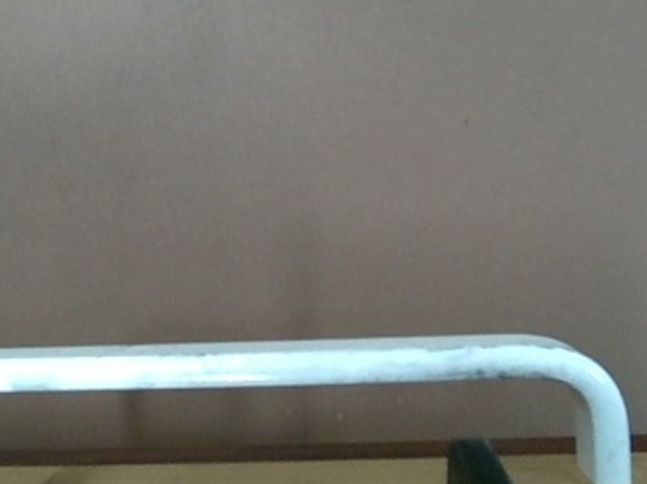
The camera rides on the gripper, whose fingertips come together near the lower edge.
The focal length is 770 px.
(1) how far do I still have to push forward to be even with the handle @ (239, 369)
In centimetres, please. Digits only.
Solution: 1
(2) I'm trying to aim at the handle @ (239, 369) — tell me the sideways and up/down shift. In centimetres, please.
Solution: right 0 / up 2
